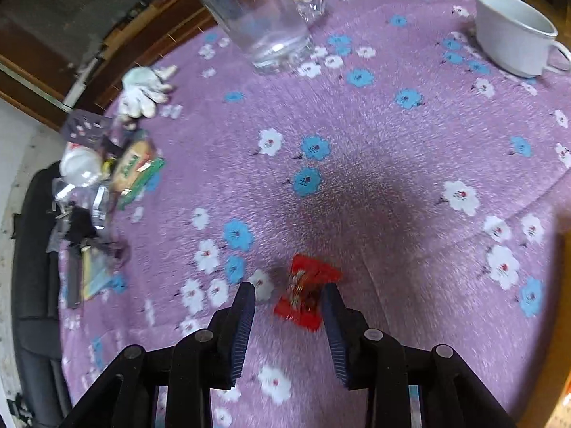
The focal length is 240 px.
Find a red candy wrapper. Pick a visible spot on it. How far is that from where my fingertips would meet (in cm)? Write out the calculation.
Where the fingertips would meet: at (288, 293), depth ≈ 12.9 cm
Red candy wrapper: at (298, 304), depth ≈ 13.8 cm
Forward = object depth − fingertip depth = 13.8 − 12.9 = 0.9 cm
Right of the fingertips ≈ 0.6 cm
Down from the fingertips ≈ 0.9 cm
Total distance = √(forward² + right² + down²) = √(0.9² + 0.6² + 0.9²) = 1.4 cm
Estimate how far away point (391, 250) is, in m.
0.13
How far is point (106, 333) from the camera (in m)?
0.22
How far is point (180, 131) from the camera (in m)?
0.25
